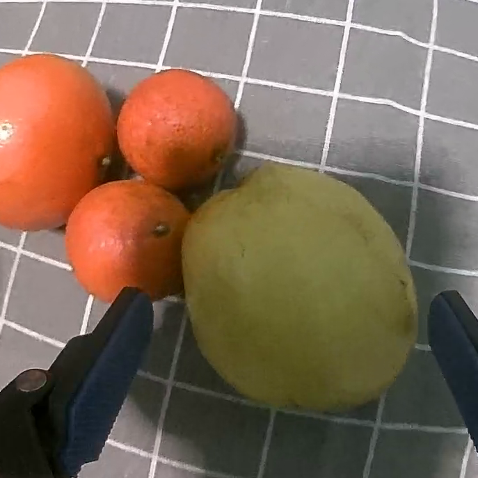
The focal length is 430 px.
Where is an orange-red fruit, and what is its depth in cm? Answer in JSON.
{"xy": [37, 122], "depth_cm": 12.0}
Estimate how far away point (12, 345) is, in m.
0.15
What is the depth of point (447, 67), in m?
0.18
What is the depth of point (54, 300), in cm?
15.6
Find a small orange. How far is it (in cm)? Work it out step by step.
Pixel: (177, 122)
Edges: (143, 177), (210, 79)
Size in the image = sqrt((210 - 143)^2 + (177 - 79)^2) = 119 px
Physical size ≈ 4.2 cm
Depth = focal length * physical size / size in the image = 430 * 4.2 / 119 = 15.2 cm
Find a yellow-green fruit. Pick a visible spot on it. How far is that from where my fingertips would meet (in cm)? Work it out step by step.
Where the fingertips would meet: at (292, 303), depth ≈ 12.9 cm
Yellow-green fruit: at (297, 276), depth ≈ 10.4 cm
Ahead = object depth - fingertip depth = 10.4 - 12.9 = -2.5 cm
Right of the fingertips ≈ 0.1 cm
Down from the fingertips ≈ -1.4 cm
Straight-line distance = sqrt(ahead^2 + right^2 + down^2) = sqrt((-2.5)^2 + 0.1^2 + (-1.4)^2) = 2.9 cm
